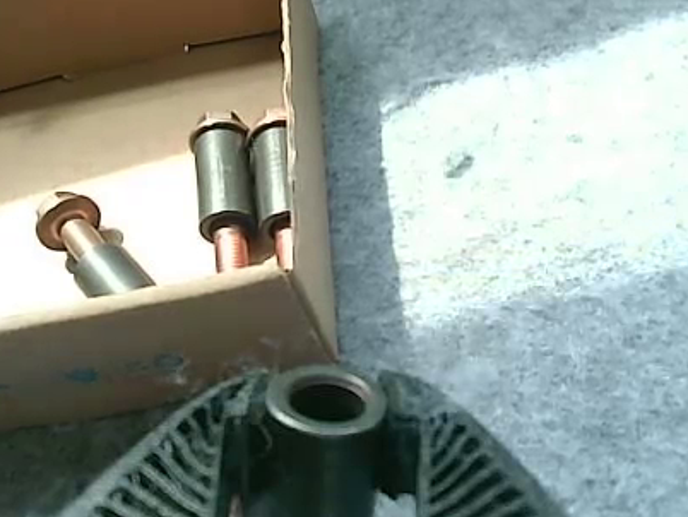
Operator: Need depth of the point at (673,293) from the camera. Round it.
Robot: 20 cm
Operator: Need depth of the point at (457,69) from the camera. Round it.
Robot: 27 cm
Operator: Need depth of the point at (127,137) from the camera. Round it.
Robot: 28 cm
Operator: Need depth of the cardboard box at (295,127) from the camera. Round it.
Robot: 21 cm
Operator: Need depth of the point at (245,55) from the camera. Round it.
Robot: 29 cm
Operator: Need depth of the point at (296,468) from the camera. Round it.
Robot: 11 cm
